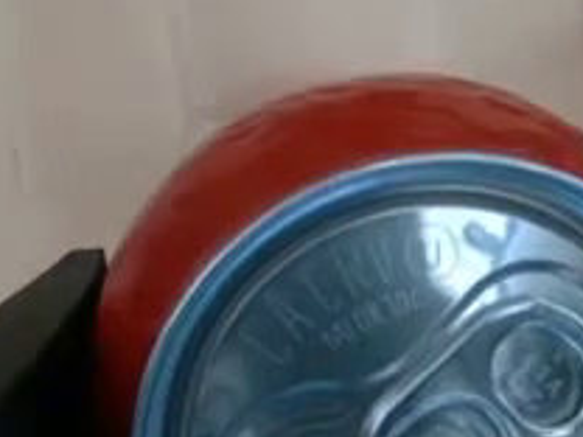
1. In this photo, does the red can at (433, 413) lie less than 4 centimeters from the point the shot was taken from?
no
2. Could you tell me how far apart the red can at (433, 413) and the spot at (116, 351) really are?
3.0 centimeters
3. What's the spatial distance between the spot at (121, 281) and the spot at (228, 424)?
2.0 centimeters
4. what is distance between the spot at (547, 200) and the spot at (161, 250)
3.6 centimeters
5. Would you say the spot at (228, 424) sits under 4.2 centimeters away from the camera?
no
